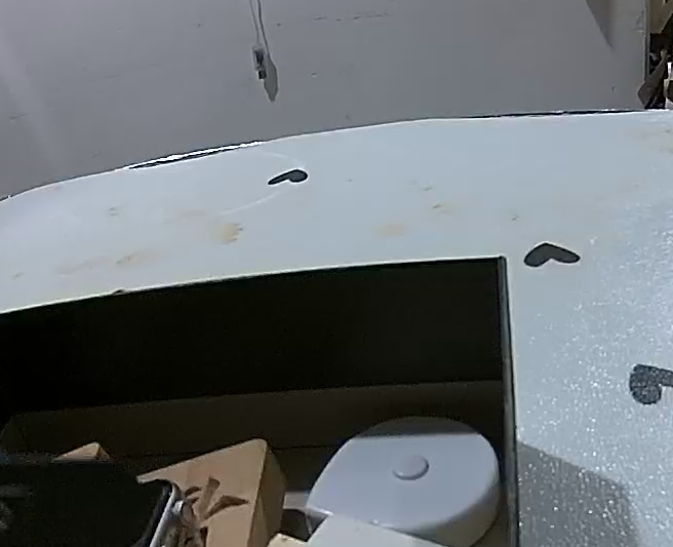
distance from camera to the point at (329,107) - 1178 millimetres.
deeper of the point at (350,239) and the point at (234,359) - The point at (350,239).
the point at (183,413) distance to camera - 263 millimetres.
